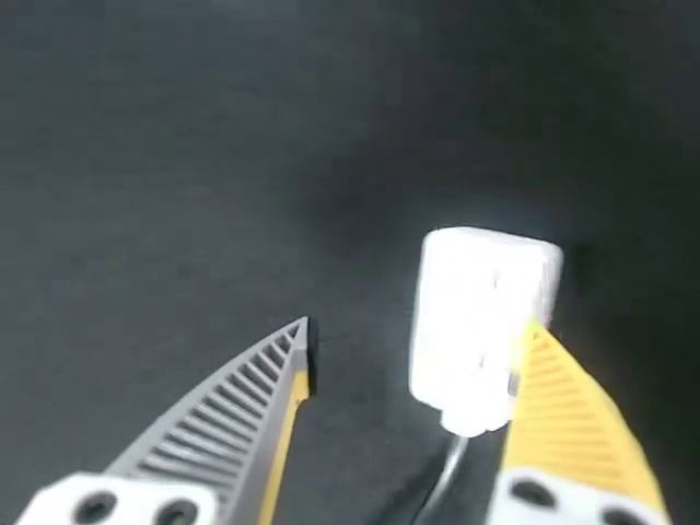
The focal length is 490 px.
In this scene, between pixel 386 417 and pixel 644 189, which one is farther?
pixel 386 417

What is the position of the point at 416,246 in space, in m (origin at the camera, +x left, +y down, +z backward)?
(-0.021, -0.005, -0.156)

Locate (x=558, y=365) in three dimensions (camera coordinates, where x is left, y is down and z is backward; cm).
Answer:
(-4.5, 2.2, -10.6)

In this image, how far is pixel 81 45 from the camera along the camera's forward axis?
188mm

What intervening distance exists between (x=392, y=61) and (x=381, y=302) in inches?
2.97

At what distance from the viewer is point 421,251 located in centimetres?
15.5

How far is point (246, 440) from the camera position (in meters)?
0.089

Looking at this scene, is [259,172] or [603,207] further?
[259,172]

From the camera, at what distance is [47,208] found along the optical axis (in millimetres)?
199

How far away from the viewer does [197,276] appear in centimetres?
17.7

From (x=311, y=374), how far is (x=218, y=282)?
6.9cm

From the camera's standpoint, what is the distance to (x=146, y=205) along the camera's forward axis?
184mm

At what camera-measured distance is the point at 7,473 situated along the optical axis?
0.684ft

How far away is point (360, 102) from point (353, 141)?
1.2 centimetres

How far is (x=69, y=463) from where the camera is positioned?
19.9cm

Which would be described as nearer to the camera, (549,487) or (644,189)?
(549,487)

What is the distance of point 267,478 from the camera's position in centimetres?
8.9

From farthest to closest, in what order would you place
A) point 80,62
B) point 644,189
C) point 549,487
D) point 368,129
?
1. point 80,62
2. point 368,129
3. point 644,189
4. point 549,487

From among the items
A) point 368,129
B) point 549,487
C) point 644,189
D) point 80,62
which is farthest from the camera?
point 80,62

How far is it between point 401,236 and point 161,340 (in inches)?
3.82

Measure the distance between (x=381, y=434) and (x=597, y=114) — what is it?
0.380 ft

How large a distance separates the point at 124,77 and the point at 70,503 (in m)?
0.159

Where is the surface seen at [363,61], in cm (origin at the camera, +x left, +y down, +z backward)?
(-0.5, -6.3, -15.7)
